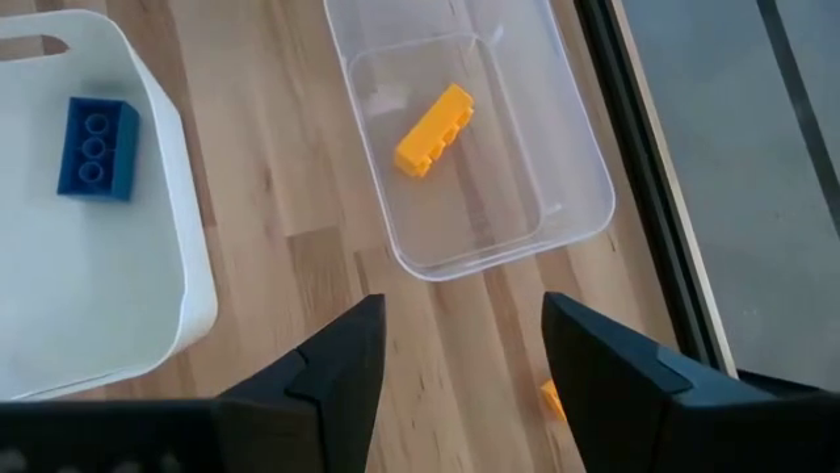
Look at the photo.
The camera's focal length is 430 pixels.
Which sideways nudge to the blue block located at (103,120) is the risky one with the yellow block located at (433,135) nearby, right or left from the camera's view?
right
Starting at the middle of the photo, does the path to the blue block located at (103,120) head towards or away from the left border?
towards
